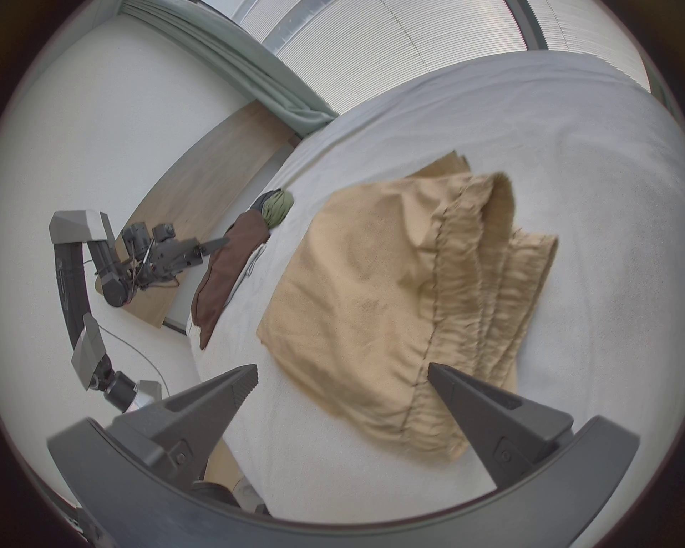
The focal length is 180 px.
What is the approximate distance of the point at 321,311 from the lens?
0.147 m

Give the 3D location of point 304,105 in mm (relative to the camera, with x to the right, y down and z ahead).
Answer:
(-237, -1071, 910)

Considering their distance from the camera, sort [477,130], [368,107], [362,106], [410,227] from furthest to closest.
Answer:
[362,106] → [368,107] → [477,130] → [410,227]

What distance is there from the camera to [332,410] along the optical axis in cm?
13.5

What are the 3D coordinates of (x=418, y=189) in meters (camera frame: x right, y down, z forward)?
(0.076, -0.084, 0.166)

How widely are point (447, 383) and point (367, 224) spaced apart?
0.520 ft

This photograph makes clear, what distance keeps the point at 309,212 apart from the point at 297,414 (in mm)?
337

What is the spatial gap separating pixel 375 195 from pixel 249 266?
35.9cm

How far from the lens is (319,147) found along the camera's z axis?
26.13 inches

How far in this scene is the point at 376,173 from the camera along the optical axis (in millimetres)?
276

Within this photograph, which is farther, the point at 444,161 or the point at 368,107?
the point at 368,107

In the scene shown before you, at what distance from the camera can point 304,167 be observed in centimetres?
56.8

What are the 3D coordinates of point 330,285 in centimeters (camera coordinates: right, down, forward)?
(-1.0, 1.0, 15.6)

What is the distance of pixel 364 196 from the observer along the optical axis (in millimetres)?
201

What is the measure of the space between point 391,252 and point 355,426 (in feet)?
0.481

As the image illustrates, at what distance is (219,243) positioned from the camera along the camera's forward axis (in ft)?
1.022

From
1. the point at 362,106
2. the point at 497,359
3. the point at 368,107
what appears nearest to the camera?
the point at 497,359

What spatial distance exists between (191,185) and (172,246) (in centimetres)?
84.1

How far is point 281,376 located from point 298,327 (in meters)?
0.088

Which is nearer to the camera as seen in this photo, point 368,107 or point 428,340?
point 428,340

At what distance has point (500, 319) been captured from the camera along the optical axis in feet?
0.277

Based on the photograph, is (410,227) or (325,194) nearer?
(410,227)

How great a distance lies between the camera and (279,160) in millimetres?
1076
